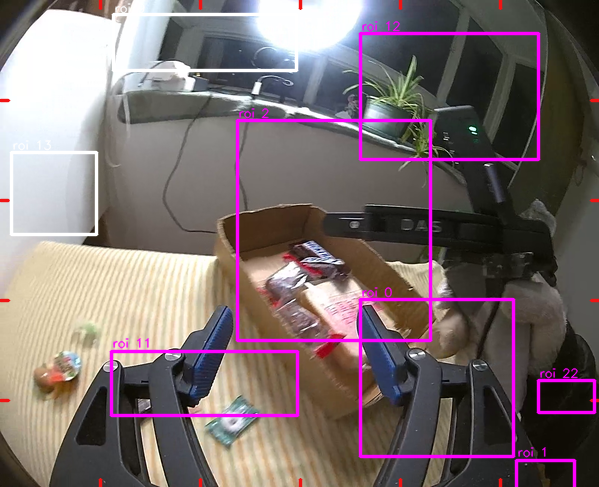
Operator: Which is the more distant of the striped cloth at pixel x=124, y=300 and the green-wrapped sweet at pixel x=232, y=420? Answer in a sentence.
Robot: That would be the striped cloth.
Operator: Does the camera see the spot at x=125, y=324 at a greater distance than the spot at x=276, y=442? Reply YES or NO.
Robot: YES
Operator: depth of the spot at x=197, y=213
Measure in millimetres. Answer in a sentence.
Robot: It's about 568 mm away.
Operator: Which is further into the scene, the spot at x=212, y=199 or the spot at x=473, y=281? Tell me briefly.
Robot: Farther: the spot at x=212, y=199
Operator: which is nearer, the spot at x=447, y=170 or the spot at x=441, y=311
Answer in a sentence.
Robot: The closer one is the spot at x=441, y=311.
